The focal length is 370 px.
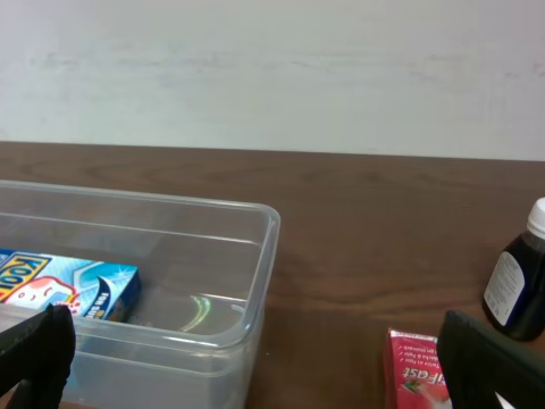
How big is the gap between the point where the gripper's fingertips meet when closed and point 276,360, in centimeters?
20.5

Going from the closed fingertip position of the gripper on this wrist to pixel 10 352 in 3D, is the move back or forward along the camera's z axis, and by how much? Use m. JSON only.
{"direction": "back", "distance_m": 0.026}

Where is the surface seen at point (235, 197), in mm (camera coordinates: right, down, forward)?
(-49, -10, 482)

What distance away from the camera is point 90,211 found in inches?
11.77

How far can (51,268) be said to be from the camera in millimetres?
308

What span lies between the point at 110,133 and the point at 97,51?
0.13 meters

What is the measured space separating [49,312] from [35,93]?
25.20 inches

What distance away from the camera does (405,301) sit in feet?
1.09

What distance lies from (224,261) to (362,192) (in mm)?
256

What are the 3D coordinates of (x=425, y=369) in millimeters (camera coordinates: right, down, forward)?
(97, 105, 237)

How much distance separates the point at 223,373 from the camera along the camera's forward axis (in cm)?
19.3

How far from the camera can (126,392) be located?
21.7 cm

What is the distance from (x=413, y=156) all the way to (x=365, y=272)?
11.86 inches

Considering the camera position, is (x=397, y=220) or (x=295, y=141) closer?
(x=397, y=220)

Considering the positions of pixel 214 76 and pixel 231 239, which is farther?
pixel 214 76

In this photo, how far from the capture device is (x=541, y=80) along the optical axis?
0.52 m

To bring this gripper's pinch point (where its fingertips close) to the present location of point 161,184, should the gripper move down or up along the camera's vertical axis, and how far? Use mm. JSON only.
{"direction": "up", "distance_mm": 62}

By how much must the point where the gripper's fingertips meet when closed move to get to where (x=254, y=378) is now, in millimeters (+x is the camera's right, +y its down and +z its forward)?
(-8, 93, 173)

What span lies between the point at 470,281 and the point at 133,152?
508 millimetres

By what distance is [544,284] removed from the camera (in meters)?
0.27

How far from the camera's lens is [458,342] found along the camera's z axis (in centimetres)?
9.0

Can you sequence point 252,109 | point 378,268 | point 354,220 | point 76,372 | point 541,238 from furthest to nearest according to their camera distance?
point 252,109
point 354,220
point 378,268
point 541,238
point 76,372

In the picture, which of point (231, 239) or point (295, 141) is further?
point (295, 141)

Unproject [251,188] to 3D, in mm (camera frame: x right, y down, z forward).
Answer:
(-29, -23, 503)

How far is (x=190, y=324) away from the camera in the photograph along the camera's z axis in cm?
30.4

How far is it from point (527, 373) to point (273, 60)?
518mm

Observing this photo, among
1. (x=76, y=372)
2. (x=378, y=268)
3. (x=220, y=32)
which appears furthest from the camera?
(x=220, y=32)
